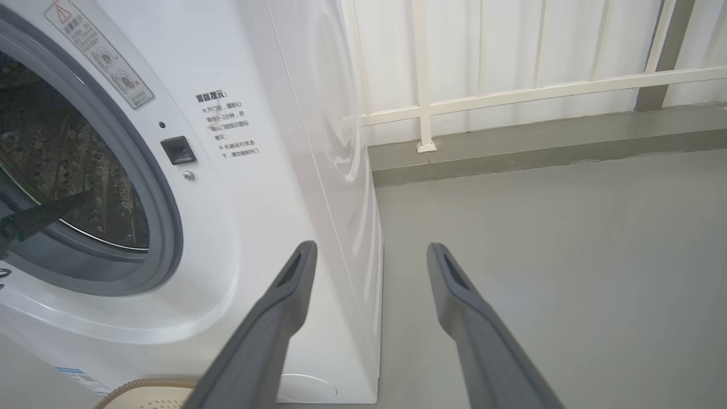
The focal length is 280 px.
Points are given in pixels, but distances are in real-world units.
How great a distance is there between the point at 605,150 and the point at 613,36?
350 millimetres

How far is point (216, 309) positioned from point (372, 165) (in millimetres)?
768

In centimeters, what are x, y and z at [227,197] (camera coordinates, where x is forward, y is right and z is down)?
(22.2, -11.1, -0.5)

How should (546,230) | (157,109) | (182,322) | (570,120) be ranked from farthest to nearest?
(570,120), (546,230), (182,322), (157,109)

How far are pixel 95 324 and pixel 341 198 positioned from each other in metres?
0.406

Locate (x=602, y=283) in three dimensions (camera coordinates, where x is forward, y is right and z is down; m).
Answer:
(0.542, 0.473, 0.159)

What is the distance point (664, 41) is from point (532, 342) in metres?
1.030

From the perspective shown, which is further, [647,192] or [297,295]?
[647,192]

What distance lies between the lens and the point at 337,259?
0.298m

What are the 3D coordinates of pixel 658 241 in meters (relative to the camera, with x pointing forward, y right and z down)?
(0.593, 0.653, 0.085)

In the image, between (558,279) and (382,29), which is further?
(382,29)

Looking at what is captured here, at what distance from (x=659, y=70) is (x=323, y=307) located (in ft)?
4.158

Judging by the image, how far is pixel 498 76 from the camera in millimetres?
896

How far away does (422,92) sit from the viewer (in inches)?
35.56

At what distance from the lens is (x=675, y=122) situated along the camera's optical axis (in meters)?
0.894

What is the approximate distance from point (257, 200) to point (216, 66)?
9.7cm

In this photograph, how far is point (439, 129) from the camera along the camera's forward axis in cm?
106.9

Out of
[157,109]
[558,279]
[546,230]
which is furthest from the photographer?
[546,230]

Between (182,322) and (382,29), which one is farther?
(382,29)

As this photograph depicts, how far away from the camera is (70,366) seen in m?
0.448

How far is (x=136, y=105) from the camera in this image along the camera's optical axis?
0.673ft

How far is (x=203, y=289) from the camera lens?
0.321m

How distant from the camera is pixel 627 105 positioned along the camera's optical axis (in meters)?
0.995
